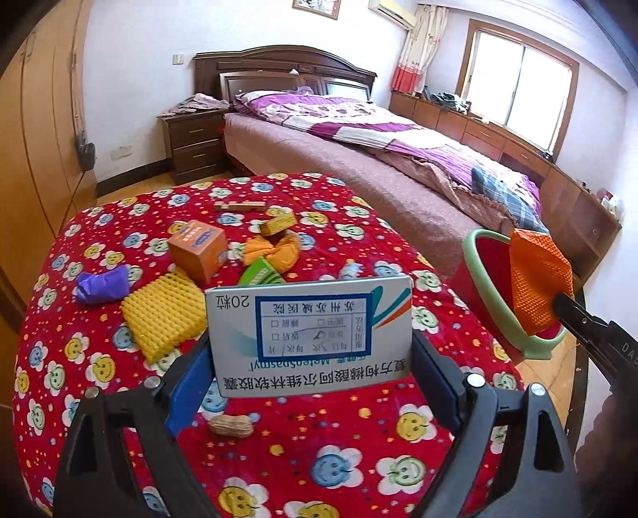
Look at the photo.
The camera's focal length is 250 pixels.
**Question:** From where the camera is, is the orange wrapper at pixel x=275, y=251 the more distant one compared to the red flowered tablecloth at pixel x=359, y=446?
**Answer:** yep

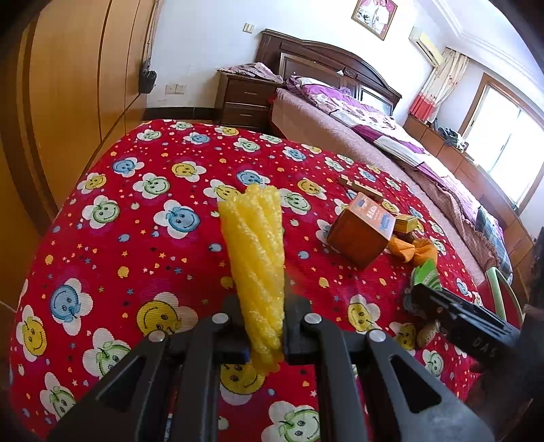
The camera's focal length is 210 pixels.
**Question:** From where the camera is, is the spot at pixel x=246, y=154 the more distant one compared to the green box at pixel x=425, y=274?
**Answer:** yep

